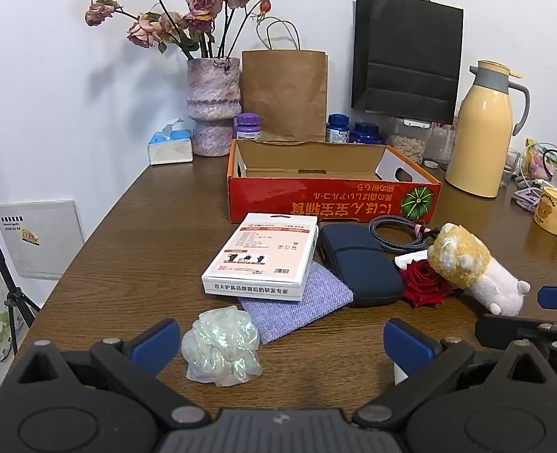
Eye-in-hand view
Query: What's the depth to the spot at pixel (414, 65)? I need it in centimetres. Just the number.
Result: 66.0
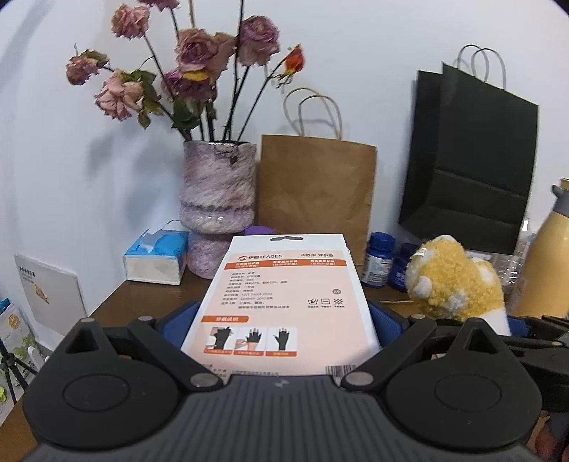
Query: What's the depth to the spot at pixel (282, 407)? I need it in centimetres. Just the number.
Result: 5.0
